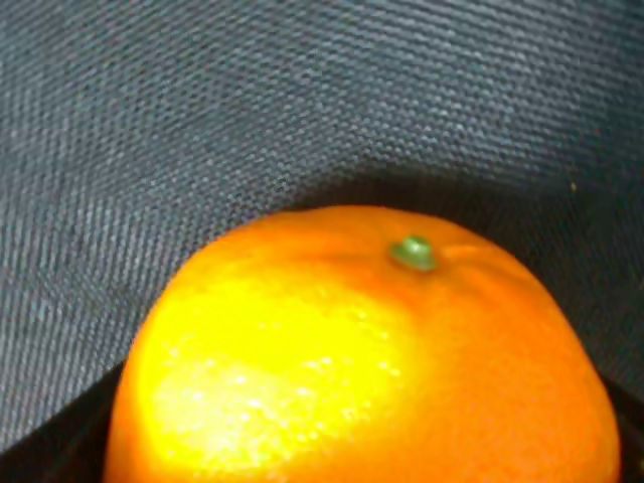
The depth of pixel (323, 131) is 0.122 m.
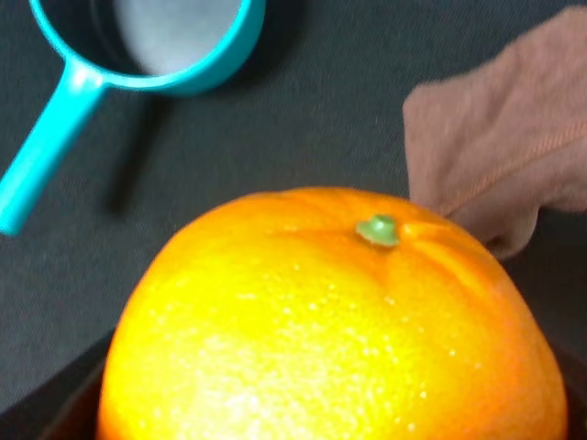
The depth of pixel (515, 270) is 0.303 m.
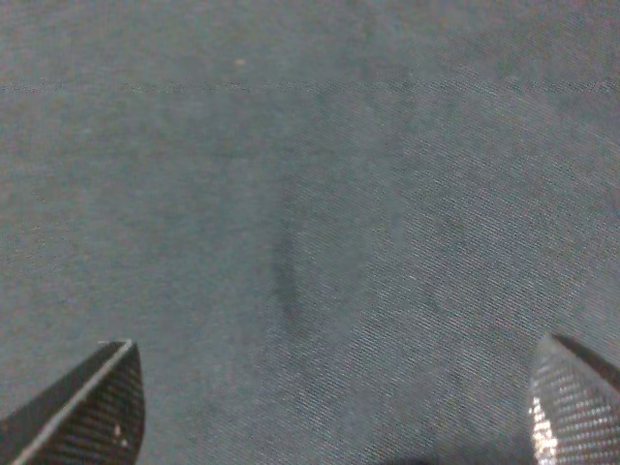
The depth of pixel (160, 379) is 0.340 m.
